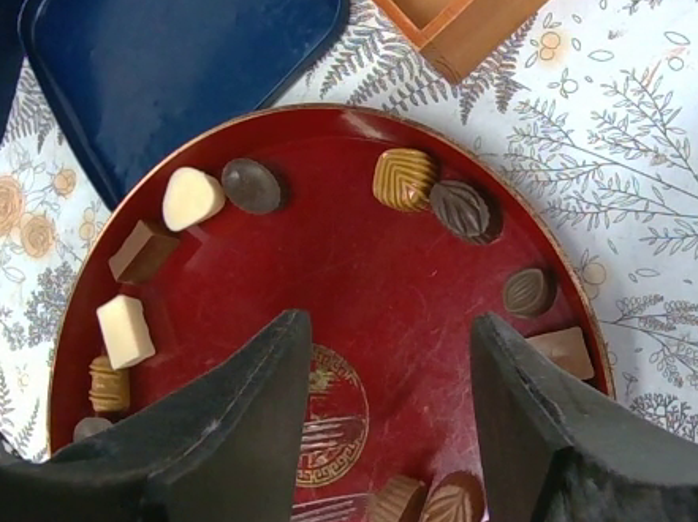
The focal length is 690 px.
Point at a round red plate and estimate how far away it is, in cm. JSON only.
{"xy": [350, 260], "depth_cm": 33.9}
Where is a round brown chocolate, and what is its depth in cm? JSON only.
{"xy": [527, 290], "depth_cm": 28.9}
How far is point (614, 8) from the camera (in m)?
0.304
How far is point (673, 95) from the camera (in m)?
0.290
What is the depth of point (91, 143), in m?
0.421
